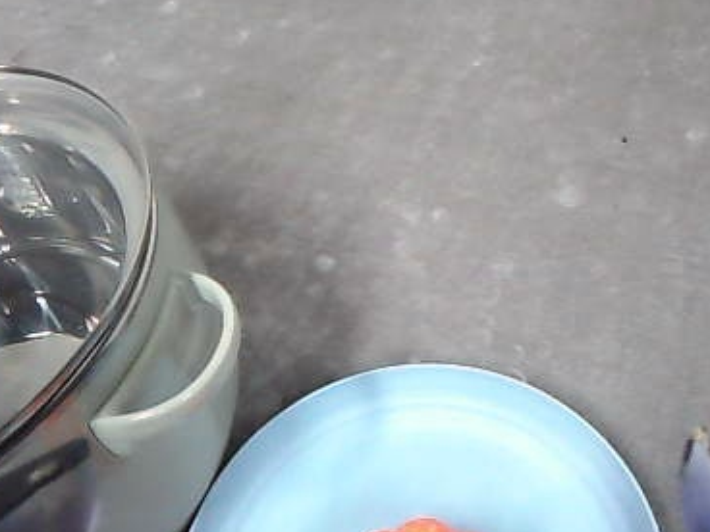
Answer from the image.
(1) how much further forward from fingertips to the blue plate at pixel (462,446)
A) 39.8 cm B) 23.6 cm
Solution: B) 23.6 cm
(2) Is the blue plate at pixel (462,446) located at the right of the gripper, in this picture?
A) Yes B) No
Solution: A) Yes
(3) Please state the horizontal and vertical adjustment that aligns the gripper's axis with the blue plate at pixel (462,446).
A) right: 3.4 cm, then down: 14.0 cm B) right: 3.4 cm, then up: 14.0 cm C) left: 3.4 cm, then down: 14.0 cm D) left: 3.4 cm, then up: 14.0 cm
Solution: A) right: 3.4 cm, then down: 14.0 cm
